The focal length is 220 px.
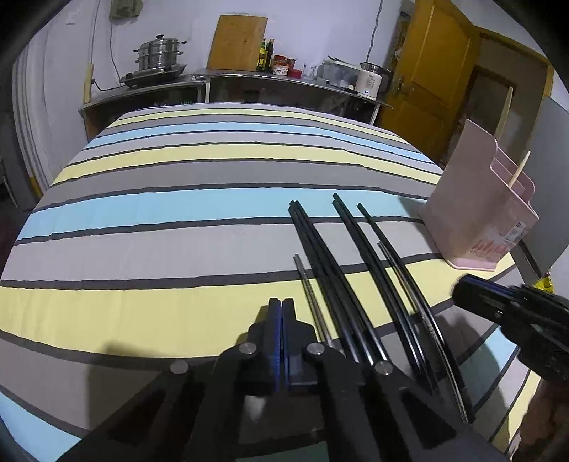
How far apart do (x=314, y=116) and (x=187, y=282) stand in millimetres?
473

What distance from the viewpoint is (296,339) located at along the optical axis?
87 millimetres

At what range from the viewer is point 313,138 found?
1.064ft

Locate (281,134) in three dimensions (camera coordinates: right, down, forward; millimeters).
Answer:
(-1, -179, 311)

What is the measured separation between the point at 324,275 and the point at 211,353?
0.299 feet

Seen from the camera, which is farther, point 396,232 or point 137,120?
point 137,120

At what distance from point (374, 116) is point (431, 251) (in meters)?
1.328

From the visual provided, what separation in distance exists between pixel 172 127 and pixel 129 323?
0.318 metres

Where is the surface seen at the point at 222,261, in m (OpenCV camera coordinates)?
(-0.041, 0.009, 0.145)

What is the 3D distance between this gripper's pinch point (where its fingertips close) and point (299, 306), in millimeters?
12

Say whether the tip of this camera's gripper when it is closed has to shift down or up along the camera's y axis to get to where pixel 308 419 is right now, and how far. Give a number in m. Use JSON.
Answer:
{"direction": "down", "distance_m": 0.055}

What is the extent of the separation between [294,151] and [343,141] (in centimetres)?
12.9

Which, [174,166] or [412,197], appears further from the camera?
[412,197]

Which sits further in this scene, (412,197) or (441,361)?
(412,197)

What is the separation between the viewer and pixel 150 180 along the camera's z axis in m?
0.189

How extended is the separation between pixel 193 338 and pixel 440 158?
3.755 metres

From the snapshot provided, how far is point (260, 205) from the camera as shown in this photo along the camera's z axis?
7.40 inches

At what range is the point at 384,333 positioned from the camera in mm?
129

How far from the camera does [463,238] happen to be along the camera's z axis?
16.8cm

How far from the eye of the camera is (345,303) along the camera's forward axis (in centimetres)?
13.8

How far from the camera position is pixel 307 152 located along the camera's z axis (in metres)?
0.279

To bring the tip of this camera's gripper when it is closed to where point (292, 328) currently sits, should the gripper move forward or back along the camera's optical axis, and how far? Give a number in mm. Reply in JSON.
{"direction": "back", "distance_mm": 37}

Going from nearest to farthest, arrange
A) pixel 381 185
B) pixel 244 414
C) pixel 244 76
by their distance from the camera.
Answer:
pixel 244 414
pixel 381 185
pixel 244 76

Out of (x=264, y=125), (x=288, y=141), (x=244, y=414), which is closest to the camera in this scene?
(x=244, y=414)

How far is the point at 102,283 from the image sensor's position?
0.370 feet

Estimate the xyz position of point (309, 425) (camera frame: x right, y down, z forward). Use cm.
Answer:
(1.4, 9.2, 8.5)

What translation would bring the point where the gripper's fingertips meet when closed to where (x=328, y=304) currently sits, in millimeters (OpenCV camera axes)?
(30, 2, 7)
